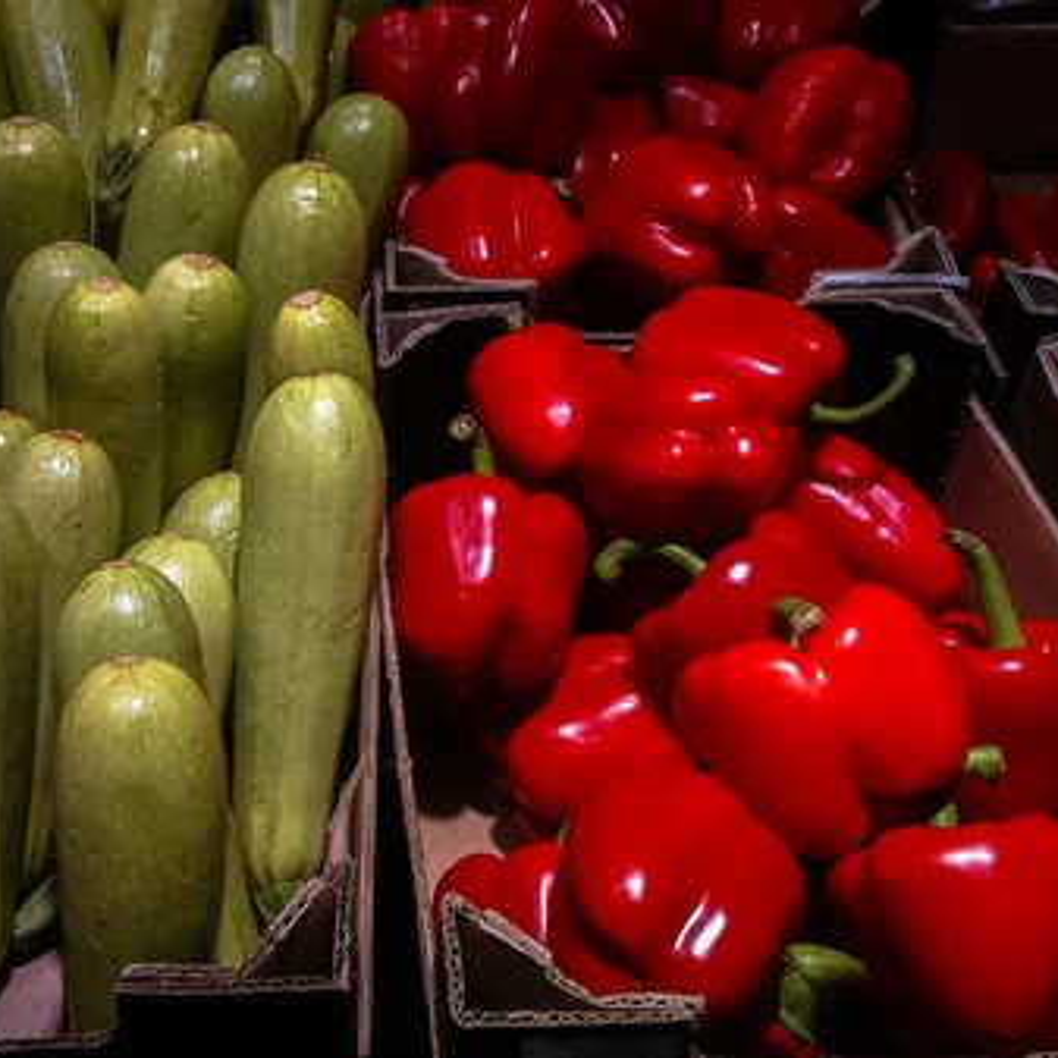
### How long would a straight line from point [312, 532] to the green pepper stem at [990, 591] be?
23.7 centimetres.

### The red bell pepper at [1043, 707] — depth?
73.4 centimetres.

### What's the z-distance of the green pepper stem at [990, 591] from the camera?
76.1 centimetres.

### what depth is point [315, 262] at
83.0 centimetres.

### How far is point [544, 541] from where the picture was taken?
81.0 centimetres.

### distance camera point [312, 532]
73.6 centimetres.

### distance the red bell pepper at [1043, 707] and point [315, 262]
30.4 centimetres.

